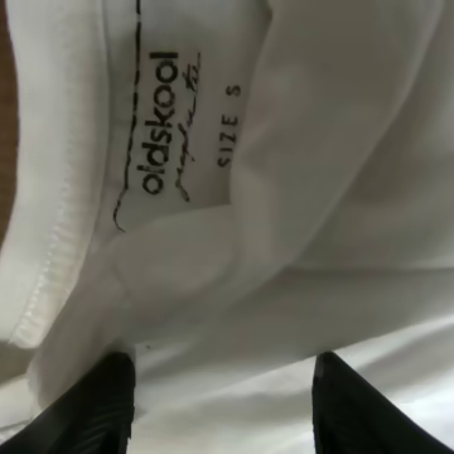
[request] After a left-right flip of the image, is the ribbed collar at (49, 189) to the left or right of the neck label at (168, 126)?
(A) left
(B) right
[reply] B
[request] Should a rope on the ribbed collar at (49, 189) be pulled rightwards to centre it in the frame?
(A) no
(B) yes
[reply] B
